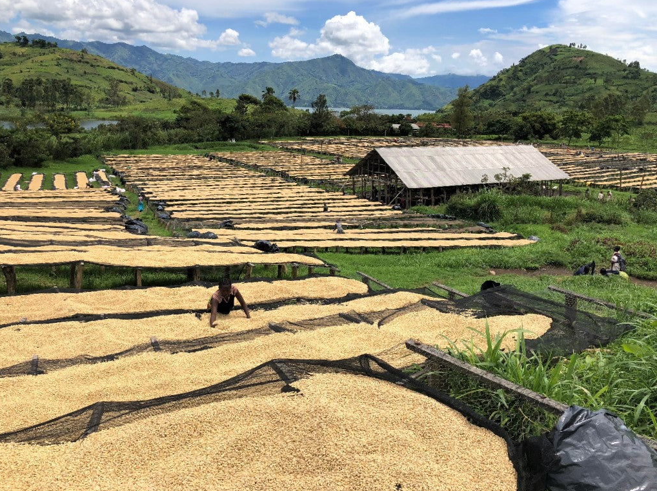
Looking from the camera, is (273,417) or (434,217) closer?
(273,417)

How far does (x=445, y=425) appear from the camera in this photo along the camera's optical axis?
4592 mm

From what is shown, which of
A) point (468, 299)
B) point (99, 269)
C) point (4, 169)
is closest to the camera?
point (468, 299)

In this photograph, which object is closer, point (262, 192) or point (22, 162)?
point (262, 192)

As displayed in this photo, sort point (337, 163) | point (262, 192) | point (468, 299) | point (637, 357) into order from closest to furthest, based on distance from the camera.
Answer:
point (637, 357) → point (468, 299) → point (262, 192) → point (337, 163)

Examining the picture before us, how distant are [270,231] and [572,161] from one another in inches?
1672

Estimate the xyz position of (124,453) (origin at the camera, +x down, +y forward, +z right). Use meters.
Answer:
(1.75, 4.07, -1.72)

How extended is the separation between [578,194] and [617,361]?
31952mm

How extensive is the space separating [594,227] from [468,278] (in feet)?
36.0

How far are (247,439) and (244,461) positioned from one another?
0.25 metres

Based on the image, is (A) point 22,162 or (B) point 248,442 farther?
(A) point 22,162

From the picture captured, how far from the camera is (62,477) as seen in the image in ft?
12.2

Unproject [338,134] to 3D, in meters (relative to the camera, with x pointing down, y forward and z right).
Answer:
(-18.23, 79.26, 1.64)

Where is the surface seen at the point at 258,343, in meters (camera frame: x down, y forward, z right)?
(1.35, 6.66, -0.96)

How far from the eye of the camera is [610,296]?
36.4ft

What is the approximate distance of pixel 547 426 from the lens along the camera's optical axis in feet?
15.2

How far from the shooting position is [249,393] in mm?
5011

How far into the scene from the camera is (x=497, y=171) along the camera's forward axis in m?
31.6

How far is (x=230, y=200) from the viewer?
27.9 m

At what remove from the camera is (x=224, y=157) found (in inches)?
2081

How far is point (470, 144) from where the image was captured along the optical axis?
63871 millimetres

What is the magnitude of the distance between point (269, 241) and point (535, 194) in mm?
19684

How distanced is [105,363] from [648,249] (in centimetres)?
1770
